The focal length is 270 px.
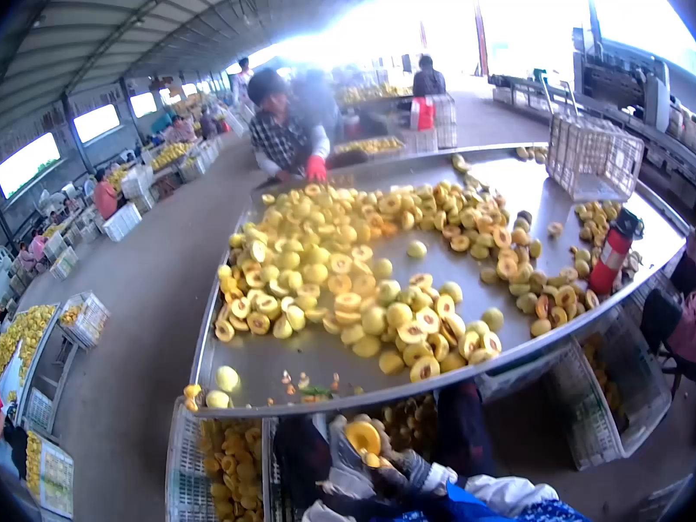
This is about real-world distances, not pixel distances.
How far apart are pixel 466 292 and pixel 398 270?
0.212 m

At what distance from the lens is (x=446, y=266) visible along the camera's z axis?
30.28 inches

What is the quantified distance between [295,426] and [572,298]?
718 mm

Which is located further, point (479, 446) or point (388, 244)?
point (388, 244)

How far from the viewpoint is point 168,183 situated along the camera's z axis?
317.4 centimetres

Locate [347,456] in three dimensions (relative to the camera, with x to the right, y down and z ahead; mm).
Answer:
(-1, 295, 327)

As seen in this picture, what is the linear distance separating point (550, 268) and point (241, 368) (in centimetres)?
126.1

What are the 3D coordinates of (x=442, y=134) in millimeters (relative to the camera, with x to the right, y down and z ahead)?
(937, -1246, 2319)

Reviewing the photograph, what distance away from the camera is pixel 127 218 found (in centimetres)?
252.6

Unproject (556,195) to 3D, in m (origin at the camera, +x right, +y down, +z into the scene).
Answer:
(1.090, -0.336, 1.059)

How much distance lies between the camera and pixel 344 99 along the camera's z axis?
2.965 metres

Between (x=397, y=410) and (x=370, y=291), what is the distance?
1.111 feet

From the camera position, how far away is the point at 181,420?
62.9 cm

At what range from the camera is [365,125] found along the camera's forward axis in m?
3.093

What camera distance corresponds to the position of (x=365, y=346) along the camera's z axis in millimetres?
588

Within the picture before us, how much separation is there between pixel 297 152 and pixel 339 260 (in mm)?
1045

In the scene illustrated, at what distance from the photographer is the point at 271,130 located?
4.402 ft

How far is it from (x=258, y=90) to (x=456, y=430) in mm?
1478

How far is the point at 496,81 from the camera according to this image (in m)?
4.124
